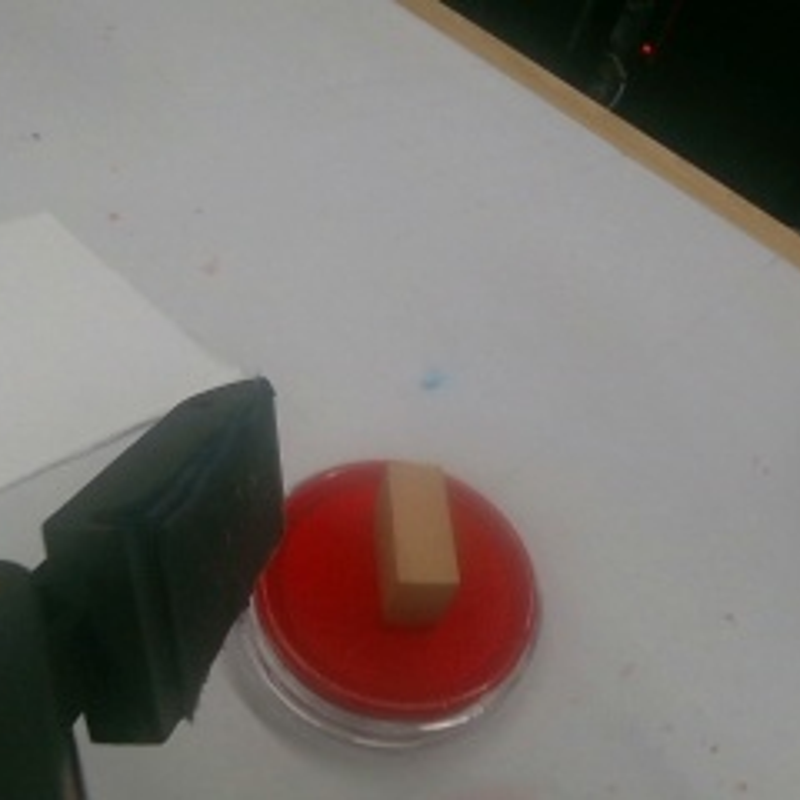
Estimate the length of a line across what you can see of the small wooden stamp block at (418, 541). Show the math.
Actual size ≈ 4.0 cm
Opposite edges: (418, 465), (418, 625)
Size in the image = 625 − 465 = 160 px
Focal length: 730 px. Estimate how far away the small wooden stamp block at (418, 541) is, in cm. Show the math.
Depth = focal length × actual size / size in the image = 730 × 4.0 / 160 = 18.2 cm
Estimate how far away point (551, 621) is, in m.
0.215
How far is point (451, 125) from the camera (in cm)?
42.5
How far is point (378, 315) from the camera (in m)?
0.286
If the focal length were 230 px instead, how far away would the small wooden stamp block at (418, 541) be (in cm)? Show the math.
Depth = focal length × actual size / size in the image = 230 × 4.0 / 160 = 5.8 cm
